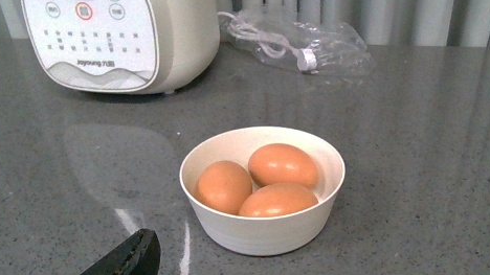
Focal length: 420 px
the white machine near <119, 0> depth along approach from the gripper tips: 0.374 m
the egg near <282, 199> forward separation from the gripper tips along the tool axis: 0.147 m
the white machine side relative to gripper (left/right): left
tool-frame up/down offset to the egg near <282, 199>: down by 0.099 m
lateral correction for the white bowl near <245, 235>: left
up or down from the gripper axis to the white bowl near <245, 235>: down
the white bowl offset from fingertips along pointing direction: 0.130 m
